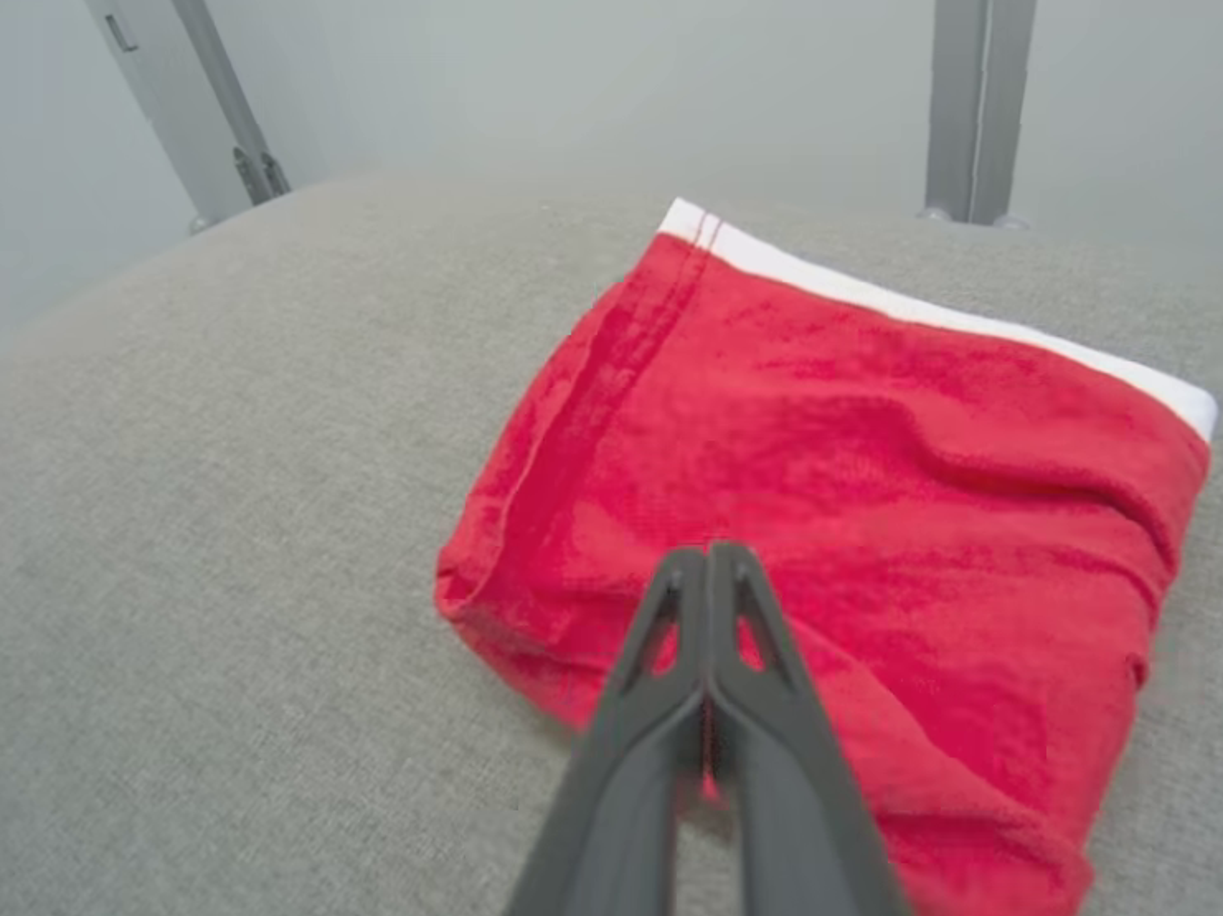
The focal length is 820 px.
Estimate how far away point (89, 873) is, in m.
0.21
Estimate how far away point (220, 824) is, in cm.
21.5
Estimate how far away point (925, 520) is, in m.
0.20
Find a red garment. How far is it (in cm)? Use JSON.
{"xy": [951, 462], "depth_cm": 19.9}
